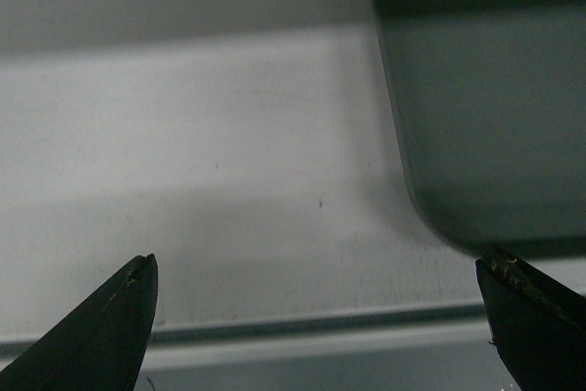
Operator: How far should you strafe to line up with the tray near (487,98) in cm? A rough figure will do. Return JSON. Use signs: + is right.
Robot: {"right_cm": 8}
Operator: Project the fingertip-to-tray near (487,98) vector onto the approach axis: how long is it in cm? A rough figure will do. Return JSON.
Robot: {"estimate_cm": 9}
